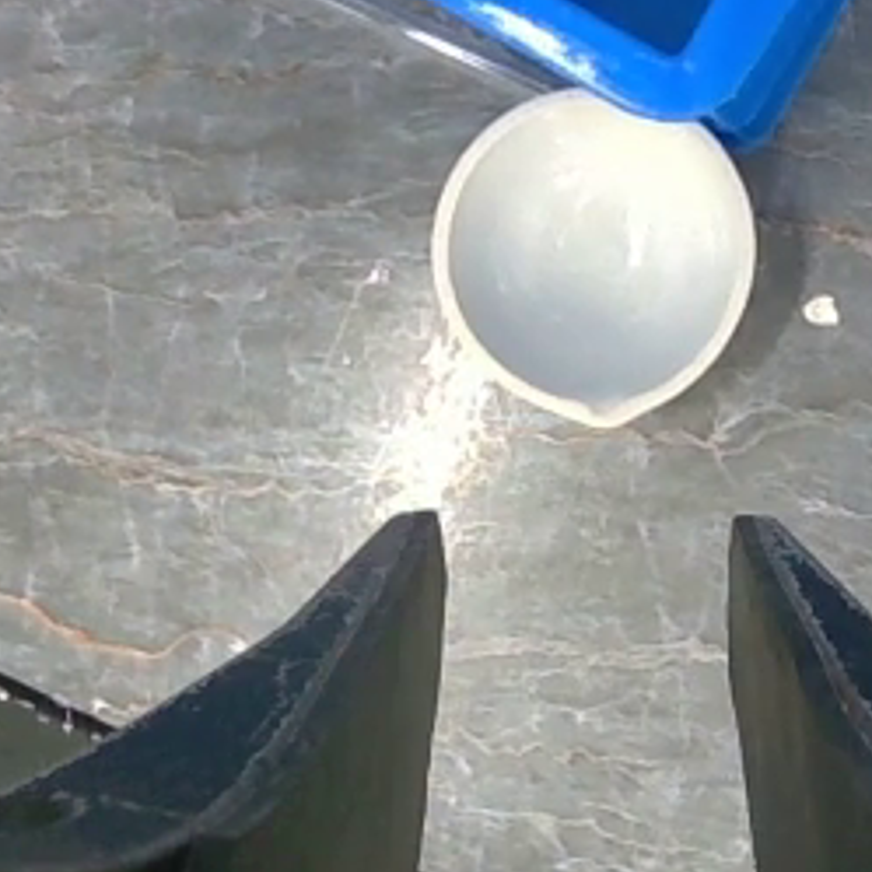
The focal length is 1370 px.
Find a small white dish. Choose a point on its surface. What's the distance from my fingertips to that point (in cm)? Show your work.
Where the fingertips would meet: pixel (584, 545), depth ≈ 14.9 cm
Small white dish: pixel (597, 229), depth ≈ 27.7 cm
Ahead = object depth - fingertip depth = 27.7 - 14.9 = 12.8 cm
Right of the fingertips ≈ 0.1 cm
Down from the fingertips ≈ -4.6 cm
Distance = sqrt(ahead^2 + right^2 + down^2) = sqrt(12.8^2 + 0.1^2 + (-4.6)^2) = 13.6 cm
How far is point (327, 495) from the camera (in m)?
0.311
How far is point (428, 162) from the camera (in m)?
0.303
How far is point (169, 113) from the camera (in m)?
0.317
